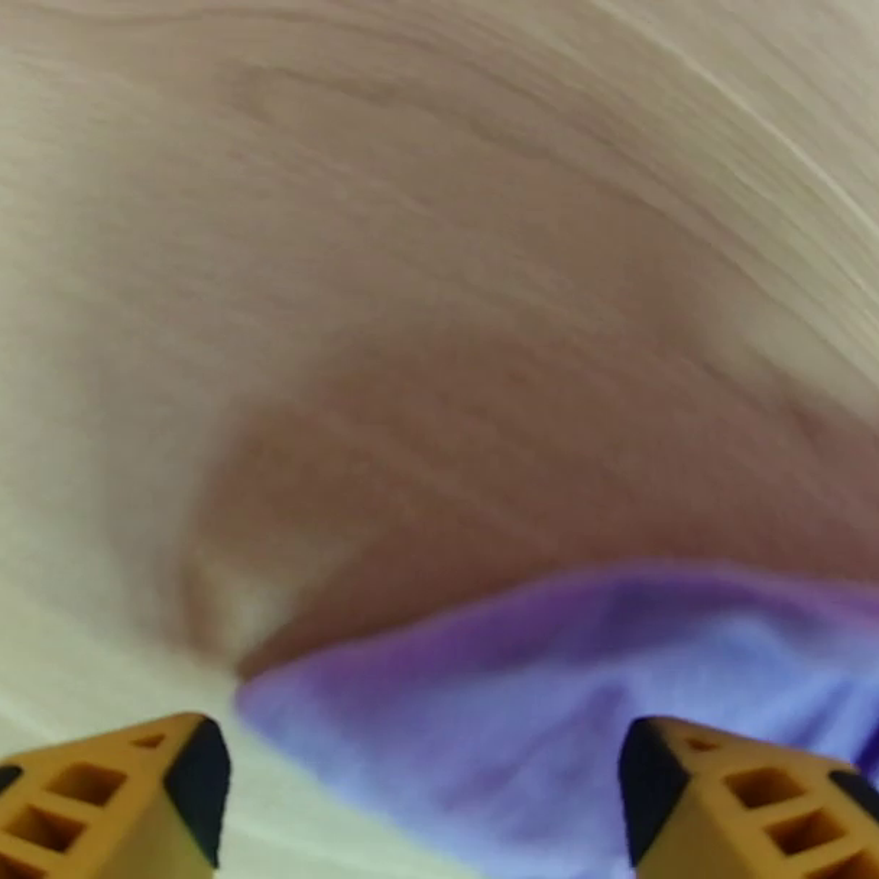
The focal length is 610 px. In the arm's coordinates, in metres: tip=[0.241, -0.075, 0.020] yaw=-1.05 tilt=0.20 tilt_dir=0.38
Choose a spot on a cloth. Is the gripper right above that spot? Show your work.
Cloth: at (473, 725)
Where the gripper would land: (427, 691)
Gap right in the picture ~ 0.009 m
Gap up in the picture ~ -0.009 m
Picture right, in the arm's axes = (cos(yaw), sin(yaw)) = (cos(-1.05), sin(-1.05)) = (0.498, -0.867)
Picture up, in the arm's axes = (-sin(yaw), cos(yaw)) = (0.867, 0.498)
Move = gap right * picture right + gap up * picture up = 0.009 * (0.498, -0.867) + (-0.009) * (0.867, 0.498) = (-0.003, -0.012) m
New position = tip + move = (0.241, -0.075) + (-0.003, -0.012) = (0.238, -0.087) m
Distance to move = sqrt((-0.003)**2 + (-0.012)**2) = 0.012 m
Lined up (within 0.02 m)? 0.012 < 0.02, so yes
